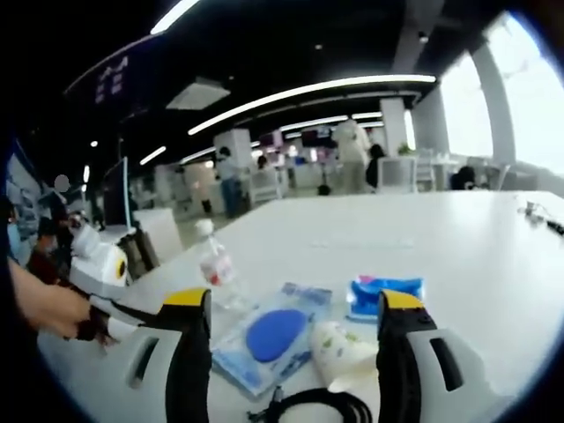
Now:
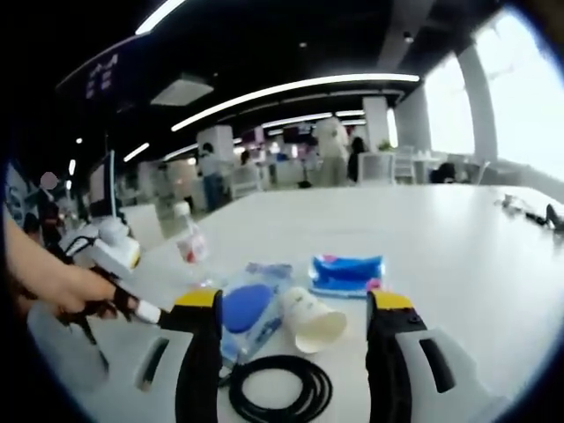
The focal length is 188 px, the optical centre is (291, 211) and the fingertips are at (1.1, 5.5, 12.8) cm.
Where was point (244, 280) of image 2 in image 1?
[277, 304]
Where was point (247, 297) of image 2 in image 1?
[277, 323]
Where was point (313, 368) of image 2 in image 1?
[354, 401]
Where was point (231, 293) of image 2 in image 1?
[260, 318]
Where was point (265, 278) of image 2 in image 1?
[301, 302]
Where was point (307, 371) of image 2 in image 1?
[348, 404]
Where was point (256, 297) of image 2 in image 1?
[287, 324]
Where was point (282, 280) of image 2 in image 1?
[319, 307]
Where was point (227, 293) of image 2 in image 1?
[256, 318]
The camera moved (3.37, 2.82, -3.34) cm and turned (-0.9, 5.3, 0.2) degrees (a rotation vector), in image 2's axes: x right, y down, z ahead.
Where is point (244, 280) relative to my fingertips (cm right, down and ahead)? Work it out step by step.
In image 1: (277, 304)
Lens distortion: too large to triangulate
Depth by eye ≈ 33.9 cm
Right of the camera ≈ -9.2 cm
Down from the camera ≈ 13.6 cm
From the fingertips = (right, down, depth) - fingertips = (-9.2, 13.6, 33.9) - (1.1, 5.5, 12.8) = (-10.3, 8.1, 21.1) cm
Between the fingers? no
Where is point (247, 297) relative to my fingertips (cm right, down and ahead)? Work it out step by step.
In image 1: (277, 323)
Lens distortion: too large to triangulate
Depth by eye ≈ 29.1 cm
Right of the camera ≈ -7.7 cm
Down from the camera ≈ 14.8 cm
From the fingertips = (right, down, depth) - fingertips = (-7.7, 14.8, 29.1) - (1.1, 5.5, 12.8) = (-8.8, 9.3, 16.3) cm
Between the fingers? no
